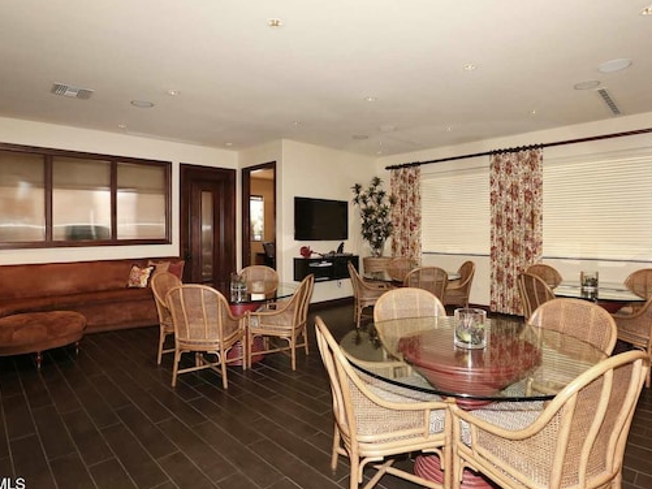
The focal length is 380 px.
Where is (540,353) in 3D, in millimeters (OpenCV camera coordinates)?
(1175, 591, 2039)

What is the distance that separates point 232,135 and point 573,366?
581 centimetres

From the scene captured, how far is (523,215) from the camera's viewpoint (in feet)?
19.3

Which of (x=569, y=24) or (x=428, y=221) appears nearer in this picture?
(x=569, y=24)

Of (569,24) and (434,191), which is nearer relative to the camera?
(569,24)

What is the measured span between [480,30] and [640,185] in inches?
149

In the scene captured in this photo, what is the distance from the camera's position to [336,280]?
729 centimetres

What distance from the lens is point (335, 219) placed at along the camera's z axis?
7.33 metres

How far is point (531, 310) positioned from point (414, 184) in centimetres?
393

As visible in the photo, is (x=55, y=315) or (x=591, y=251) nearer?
(x=55, y=315)

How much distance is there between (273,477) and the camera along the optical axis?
227cm

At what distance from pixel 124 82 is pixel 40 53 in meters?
0.73

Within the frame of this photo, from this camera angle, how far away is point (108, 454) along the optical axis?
255 centimetres

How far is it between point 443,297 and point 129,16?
442 centimetres

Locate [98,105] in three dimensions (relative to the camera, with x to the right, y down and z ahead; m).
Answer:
(-2.82, -1.73, 4.88)

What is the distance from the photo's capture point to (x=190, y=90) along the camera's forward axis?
169 inches

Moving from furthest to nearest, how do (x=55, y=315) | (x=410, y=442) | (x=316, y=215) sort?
(x=316, y=215) → (x=55, y=315) → (x=410, y=442)

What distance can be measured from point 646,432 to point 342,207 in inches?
222

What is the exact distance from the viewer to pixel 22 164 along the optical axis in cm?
570

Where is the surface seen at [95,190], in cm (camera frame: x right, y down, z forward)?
(-364, -87, 628)

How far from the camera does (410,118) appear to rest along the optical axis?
5.21 m

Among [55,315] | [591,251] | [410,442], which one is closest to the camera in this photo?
[410,442]

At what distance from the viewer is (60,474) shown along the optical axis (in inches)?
93.5
